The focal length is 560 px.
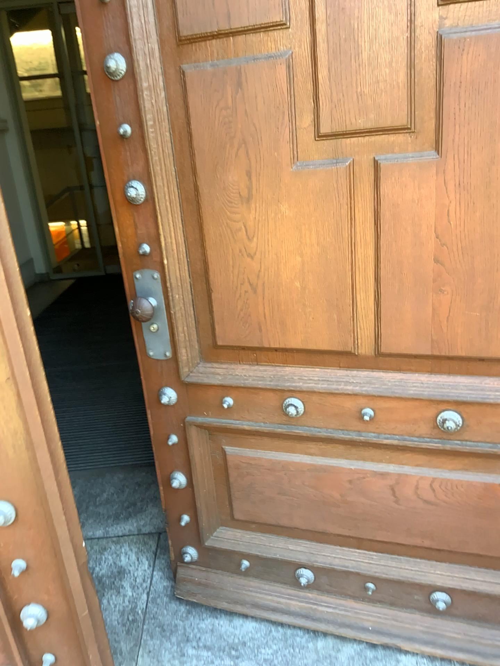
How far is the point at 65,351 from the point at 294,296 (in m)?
3.22

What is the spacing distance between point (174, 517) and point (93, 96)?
4.31 feet

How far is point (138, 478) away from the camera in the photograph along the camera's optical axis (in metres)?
2.64

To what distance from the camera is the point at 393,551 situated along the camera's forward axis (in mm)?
1625

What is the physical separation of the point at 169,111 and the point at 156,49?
0.14m

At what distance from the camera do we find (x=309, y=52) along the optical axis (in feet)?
4.02

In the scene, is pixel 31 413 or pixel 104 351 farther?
pixel 104 351

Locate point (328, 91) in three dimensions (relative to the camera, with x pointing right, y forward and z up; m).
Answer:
(0.17, 1.23, 0.52)

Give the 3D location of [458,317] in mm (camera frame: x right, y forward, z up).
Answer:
(493, 1317, 20)

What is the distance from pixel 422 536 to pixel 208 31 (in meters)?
1.42

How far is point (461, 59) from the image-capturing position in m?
1.14

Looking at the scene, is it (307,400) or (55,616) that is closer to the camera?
(55,616)

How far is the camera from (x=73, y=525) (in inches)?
48.7

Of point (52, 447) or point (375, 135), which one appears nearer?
point (52, 447)

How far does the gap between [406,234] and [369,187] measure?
14 centimetres

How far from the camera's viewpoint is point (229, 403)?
64.2 inches

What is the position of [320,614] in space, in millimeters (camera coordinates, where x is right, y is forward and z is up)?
(220, 1725, -890)

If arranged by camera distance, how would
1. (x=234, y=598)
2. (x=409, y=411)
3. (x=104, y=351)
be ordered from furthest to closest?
(x=104, y=351)
(x=234, y=598)
(x=409, y=411)

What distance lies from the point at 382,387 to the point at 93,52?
1.11 metres

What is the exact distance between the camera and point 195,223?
148 centimetres

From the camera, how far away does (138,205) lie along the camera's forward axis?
1489mm

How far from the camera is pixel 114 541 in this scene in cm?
222

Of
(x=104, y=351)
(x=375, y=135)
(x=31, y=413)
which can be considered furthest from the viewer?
(x=104, y=351)
